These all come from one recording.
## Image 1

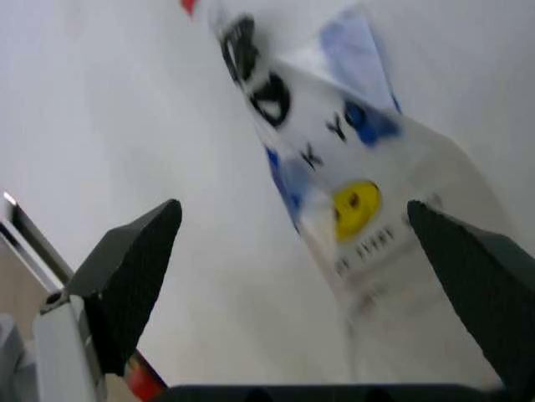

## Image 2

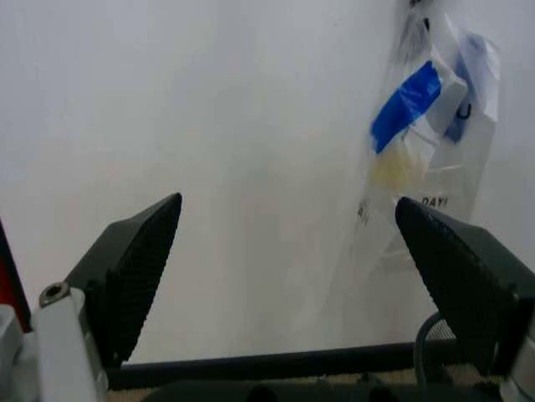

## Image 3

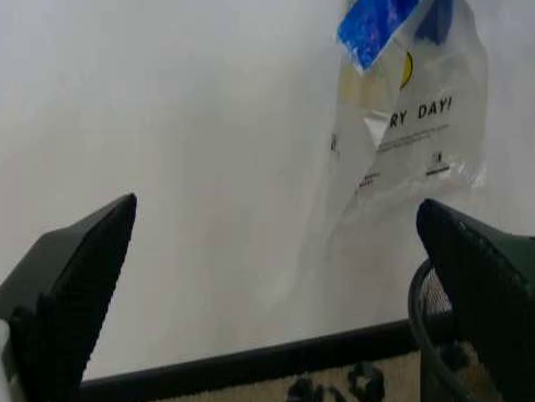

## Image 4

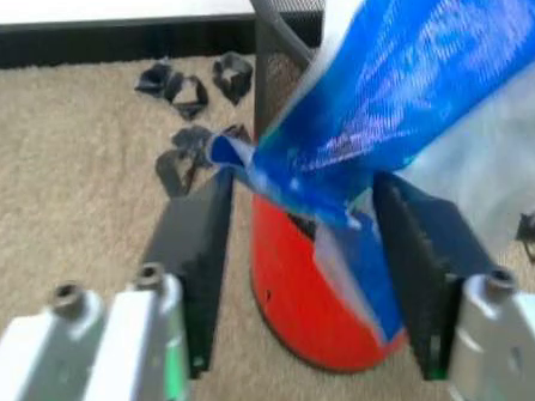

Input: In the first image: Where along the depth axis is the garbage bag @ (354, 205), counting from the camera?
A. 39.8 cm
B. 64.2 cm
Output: A. 39.8 cm
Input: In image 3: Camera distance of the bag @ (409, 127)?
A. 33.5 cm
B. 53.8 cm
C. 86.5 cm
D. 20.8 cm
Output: B. 53.8 cm
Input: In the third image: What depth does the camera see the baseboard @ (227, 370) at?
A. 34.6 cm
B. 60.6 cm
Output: B. 60.6 cm
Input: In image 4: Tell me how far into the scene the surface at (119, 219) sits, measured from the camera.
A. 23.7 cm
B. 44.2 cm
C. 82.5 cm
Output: B. 44.2 cm
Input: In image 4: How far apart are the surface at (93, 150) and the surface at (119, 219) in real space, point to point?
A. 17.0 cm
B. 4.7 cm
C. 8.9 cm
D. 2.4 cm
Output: C. 8.9 cm
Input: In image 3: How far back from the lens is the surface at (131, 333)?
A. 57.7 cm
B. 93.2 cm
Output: A. 57.7 cm
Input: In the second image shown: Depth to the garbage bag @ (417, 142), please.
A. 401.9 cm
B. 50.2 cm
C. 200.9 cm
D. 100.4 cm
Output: B. 50.2 cm
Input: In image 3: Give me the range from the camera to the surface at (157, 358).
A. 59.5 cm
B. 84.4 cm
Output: A. 59.5 cm
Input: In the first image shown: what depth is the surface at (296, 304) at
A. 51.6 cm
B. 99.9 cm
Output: A. 51.6 cm
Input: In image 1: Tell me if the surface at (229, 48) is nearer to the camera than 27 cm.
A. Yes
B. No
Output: B. No
